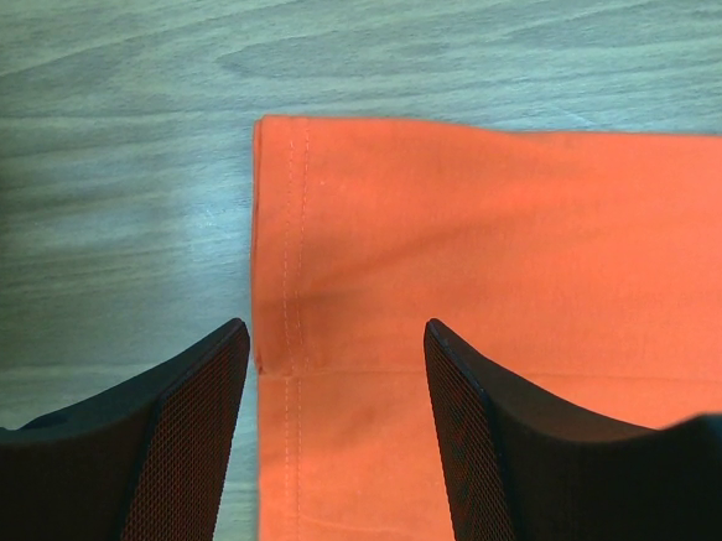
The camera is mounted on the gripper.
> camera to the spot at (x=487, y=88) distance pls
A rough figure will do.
Roughly 192 mm from the viewpoint.
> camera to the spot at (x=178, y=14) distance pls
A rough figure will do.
Roughly 183 mm from the viewpoint.
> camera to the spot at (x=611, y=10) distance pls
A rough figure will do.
Roughly 189 mm from the viewpoint.
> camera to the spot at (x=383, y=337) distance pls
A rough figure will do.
Roughly 202 mm from the viewpoint.
